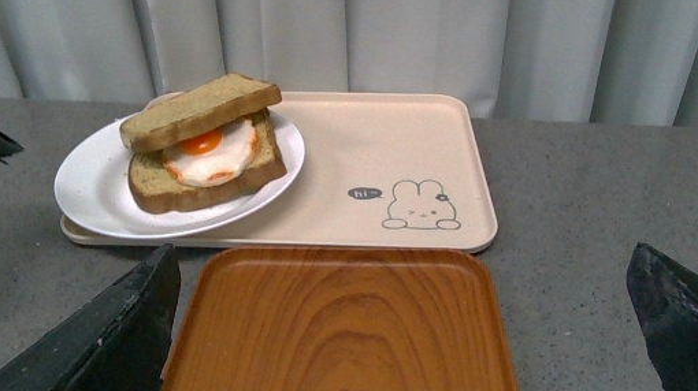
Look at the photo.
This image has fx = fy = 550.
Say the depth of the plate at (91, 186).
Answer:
From the viewpoint of this photo, the plate at (91, 186) is 49.9 centimeters away.
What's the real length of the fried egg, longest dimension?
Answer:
The overall length of the fried egg works out to 8.3 centimeters.
